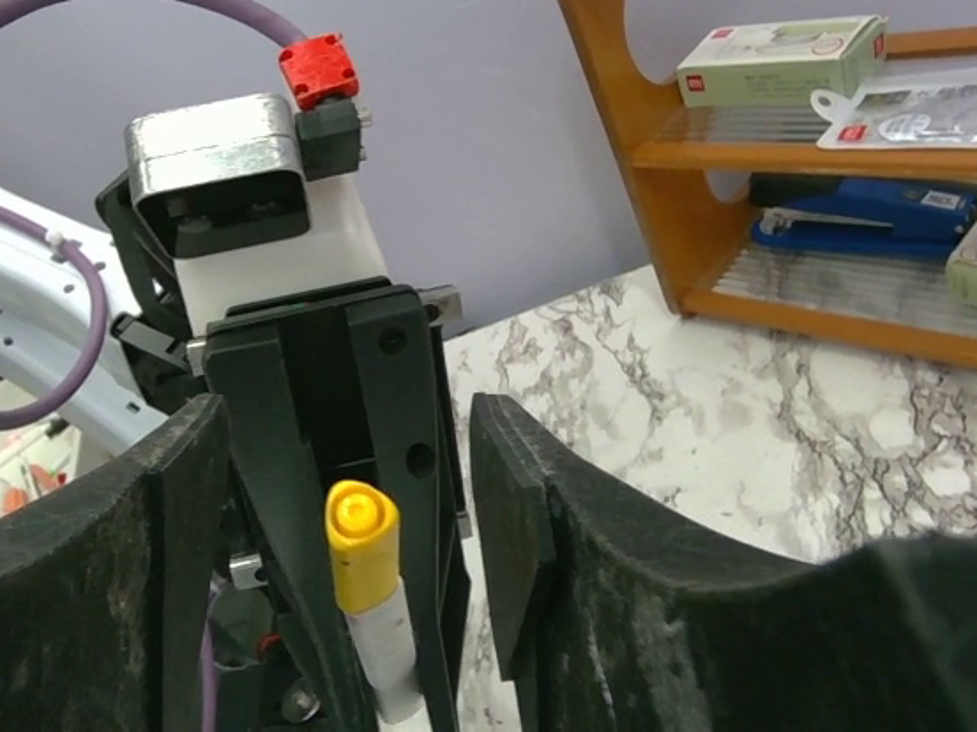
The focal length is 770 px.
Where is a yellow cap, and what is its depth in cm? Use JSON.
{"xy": [363, 518], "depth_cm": 12.7}
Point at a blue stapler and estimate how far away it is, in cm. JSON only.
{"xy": [884, 218], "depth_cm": 53.8}
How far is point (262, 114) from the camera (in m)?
0.186
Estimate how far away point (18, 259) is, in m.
0.383
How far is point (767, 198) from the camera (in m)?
0.594
